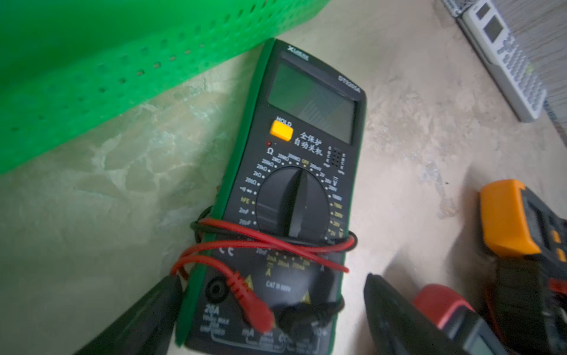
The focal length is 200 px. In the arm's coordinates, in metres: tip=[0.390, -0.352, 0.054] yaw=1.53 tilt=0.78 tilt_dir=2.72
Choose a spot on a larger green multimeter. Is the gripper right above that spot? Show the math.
Larger green multimeter: pixel (288, 181)
Going straight down, the gripper lands at: (274, 284)
Offset right in the image ≈ 0.008 m
Offset up in the image ≈ 0.047 m
Image right, in the arm's axes = (cos(yaw), sin(yaw)) = (cos(1.53), sin(1.53)) = (0.041, 0.999)
Image up, in the arm's axes = (-sin(yaw), cos(yaw)) = (-0.999, 0.041)
Move = offset right · image right + offset up · image up = 0.008 · (0.041, 0.999) + 0.047 · (-0.999, 0.041) = (-0.047, 0.010) m
New position = tip + move = (0.390, -0.352) + (-0.047, 0.010) = (0.343, -0.342) m
Length of the move = √((-0.047)² + 0.010²) = 0.048 m
Lined up (within 0.02 m)? 0.048 ≥ 0.02, so no
